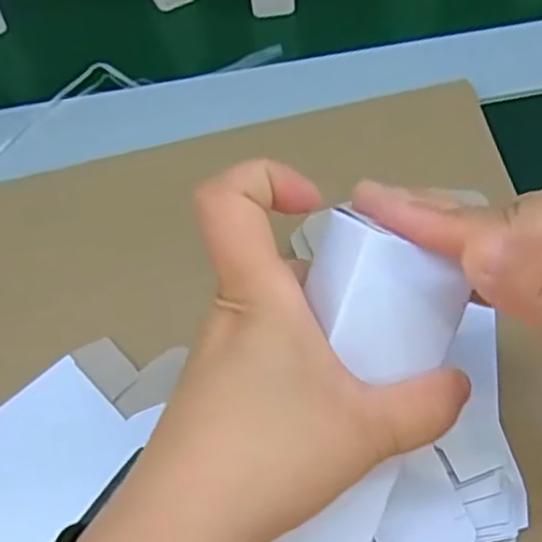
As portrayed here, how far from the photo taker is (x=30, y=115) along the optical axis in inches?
16.77

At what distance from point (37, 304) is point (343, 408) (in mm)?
295

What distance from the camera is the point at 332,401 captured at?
0.184 metres

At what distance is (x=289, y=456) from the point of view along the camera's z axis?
0.581 ft

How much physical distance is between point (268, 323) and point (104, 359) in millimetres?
178

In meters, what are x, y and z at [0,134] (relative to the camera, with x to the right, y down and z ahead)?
(-0.150, -0.072, 0.421)

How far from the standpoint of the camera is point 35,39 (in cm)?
52.4

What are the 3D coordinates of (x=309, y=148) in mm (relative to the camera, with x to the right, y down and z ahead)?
(24, -67, 413)

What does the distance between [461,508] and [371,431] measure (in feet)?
0.370

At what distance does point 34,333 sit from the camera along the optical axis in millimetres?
431

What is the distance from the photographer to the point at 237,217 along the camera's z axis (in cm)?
20.3

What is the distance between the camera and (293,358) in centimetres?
18.6

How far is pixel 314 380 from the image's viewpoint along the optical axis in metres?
0.185

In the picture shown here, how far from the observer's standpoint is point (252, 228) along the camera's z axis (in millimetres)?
204

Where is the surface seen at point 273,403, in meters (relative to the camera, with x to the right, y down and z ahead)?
(0.001, 0.036, 0.180)
